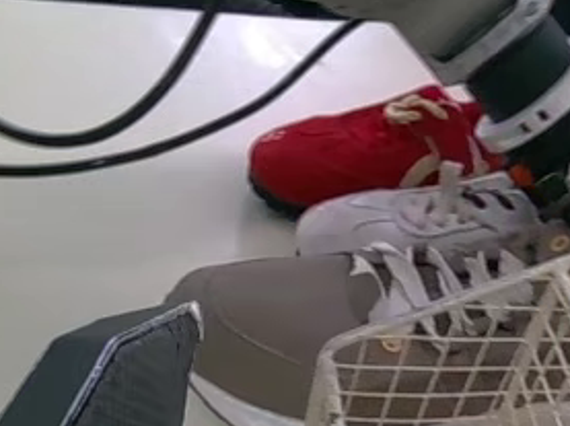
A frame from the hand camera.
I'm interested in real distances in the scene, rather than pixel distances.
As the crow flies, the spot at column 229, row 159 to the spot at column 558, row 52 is 225 mm.
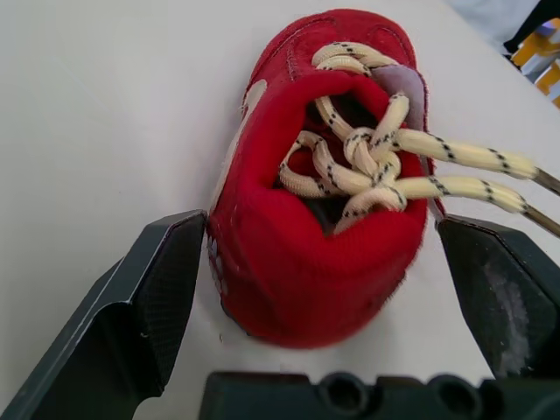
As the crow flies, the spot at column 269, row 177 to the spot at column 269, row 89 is 28 mm.
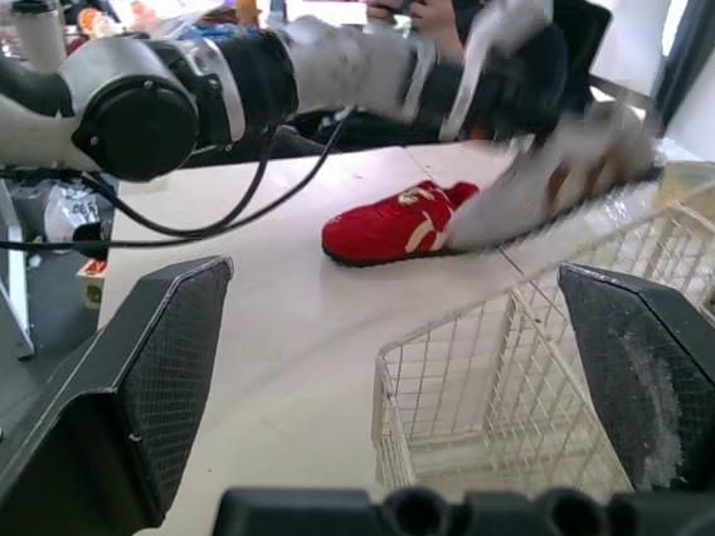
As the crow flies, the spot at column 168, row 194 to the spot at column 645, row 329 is 576 mm.
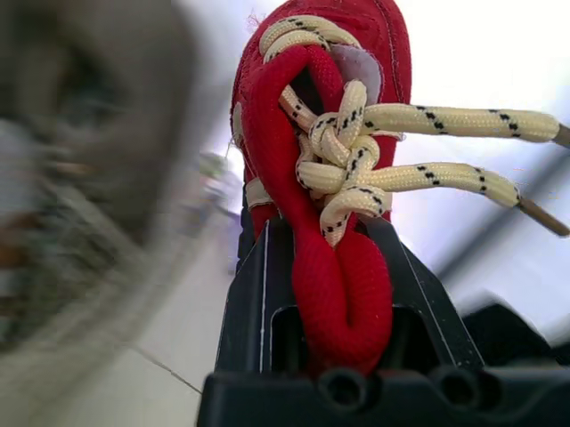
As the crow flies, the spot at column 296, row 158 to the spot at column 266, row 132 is 8 mm.
